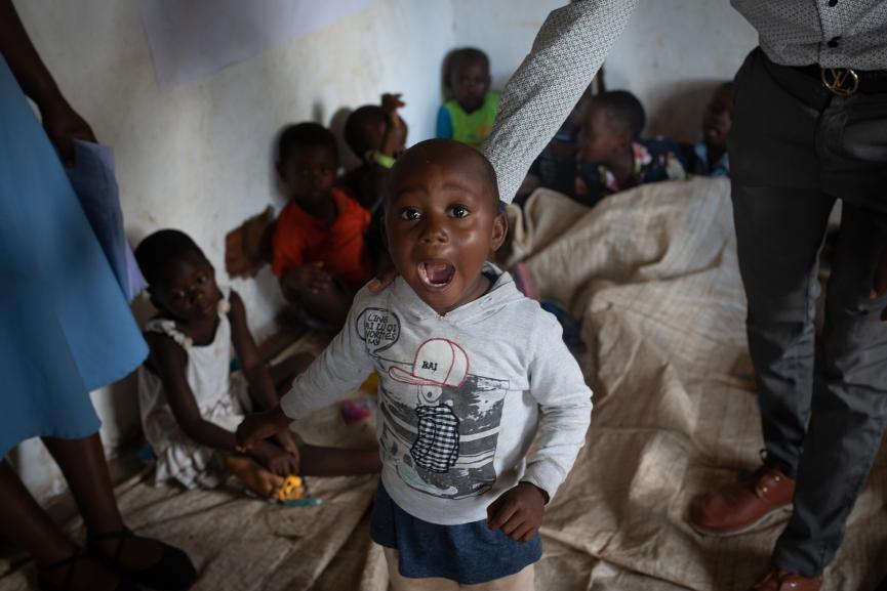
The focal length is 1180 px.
Question: Could you tell me whether the brown leather shoe @ (743,504) would fit into a gap 3.6 centimetres wide? (Y/N)
Answer: N.

Question: the sandal on foot @ (154,575) how wide
Round it. Say it as you would aloud.
Answer: Eight centimetres.

Question: As seen in the photo, which lies farther from the camera: the sandal on foot @ (154,575) or the young boy standing @ (452,385)?
Answer: The sandal on foot.

Question: Let me know the depth of the girl in white dress. Round it. Say it as you would aloud.
Answer: Two hundred twenty-seven centimetres.

